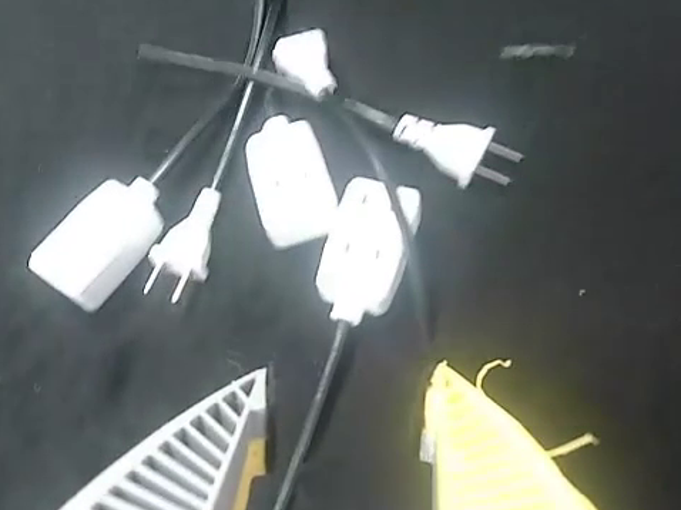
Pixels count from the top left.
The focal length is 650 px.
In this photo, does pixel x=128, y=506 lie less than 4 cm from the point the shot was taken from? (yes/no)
No
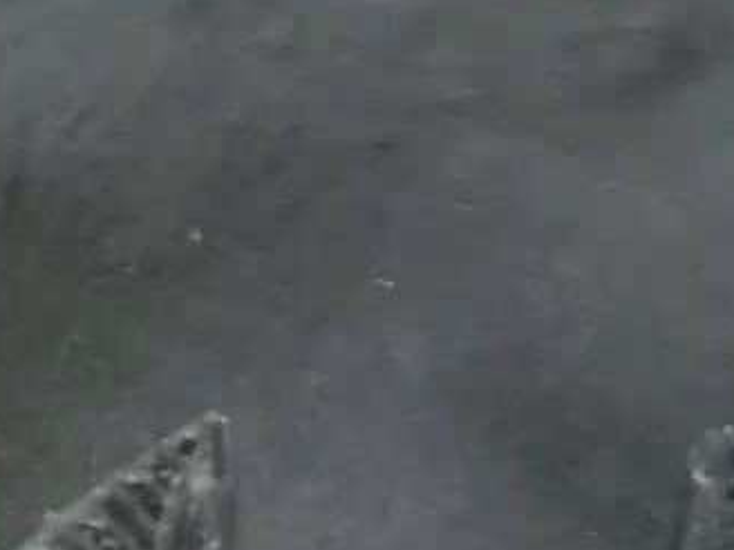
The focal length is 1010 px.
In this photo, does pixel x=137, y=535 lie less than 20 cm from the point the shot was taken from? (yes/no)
Yes
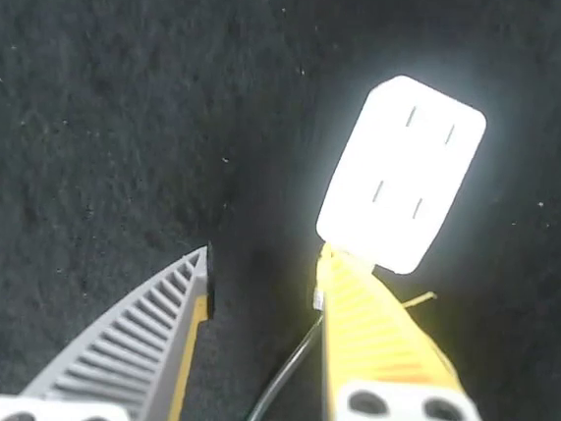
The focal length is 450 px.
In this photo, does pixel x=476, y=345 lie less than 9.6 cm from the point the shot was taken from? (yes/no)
No
